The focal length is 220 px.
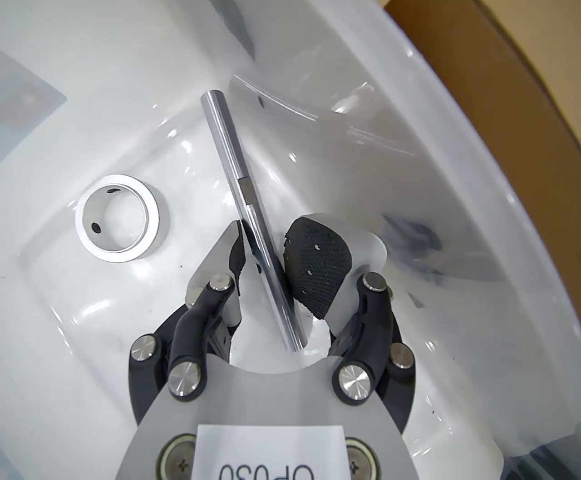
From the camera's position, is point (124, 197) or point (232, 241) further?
point (124, 197)

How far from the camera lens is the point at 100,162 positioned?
123 mm

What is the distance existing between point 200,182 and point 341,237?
0.084 m

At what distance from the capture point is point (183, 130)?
12.0 cm

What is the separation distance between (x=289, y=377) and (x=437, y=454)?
0.158 meters

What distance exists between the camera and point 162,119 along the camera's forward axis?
0.120 m

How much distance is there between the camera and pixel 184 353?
2.45 inches

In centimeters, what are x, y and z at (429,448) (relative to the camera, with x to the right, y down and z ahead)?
(9.7, 13.1, 13.2)

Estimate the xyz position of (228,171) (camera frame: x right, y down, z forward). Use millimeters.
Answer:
(-25, -34, 109)

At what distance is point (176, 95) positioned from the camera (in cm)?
11.9

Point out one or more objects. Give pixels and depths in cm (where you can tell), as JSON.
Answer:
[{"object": "clear bin", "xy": [408, 137]}, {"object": "steel rod", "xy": [231, 150], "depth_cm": 10.6}]

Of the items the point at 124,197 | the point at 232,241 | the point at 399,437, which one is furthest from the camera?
the point at 124,197

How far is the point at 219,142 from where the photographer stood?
0.106m

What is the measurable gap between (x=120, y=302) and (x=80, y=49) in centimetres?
15.1

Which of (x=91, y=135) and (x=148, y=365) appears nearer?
(x=148, y=365)

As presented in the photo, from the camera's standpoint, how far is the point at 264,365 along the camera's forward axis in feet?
0.423

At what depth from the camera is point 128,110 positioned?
0.391 ft

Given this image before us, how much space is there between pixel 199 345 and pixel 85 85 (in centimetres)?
15.8
